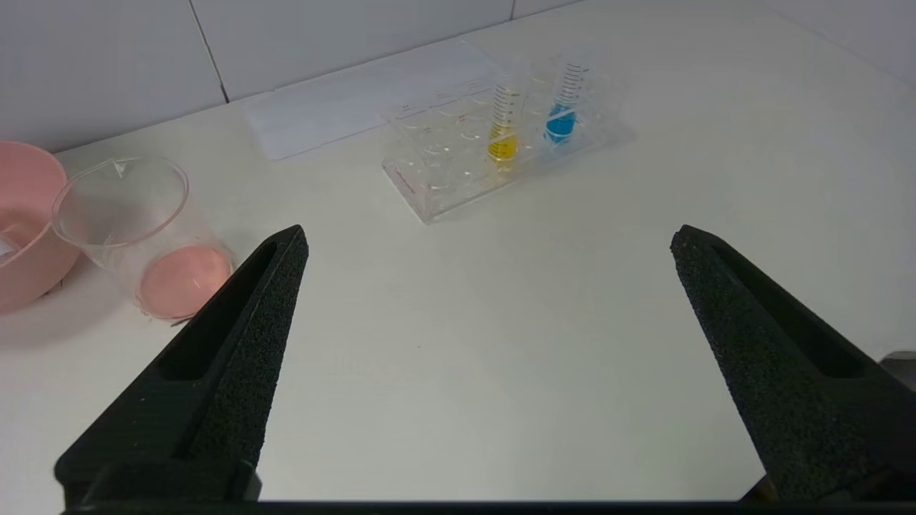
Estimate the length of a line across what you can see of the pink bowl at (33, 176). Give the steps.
True span ≈ 11.3 cm
Opposite edges: (39, 149), (39, 295)
Span in pixels = 295 - 149 = 146 px
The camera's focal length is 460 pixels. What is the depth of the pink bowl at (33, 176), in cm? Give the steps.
Depth = focal length × true span / span in pixels = 460 × 11.3 / 146 = 35.6 cm
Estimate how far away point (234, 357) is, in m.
0.077
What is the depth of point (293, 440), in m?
0.323
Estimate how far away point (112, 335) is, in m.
0.357
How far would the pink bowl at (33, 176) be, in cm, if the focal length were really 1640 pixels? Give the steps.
Depth = focal length × true span / span in pixels = 1640 × 11.3 / 146 = 126.9 cm
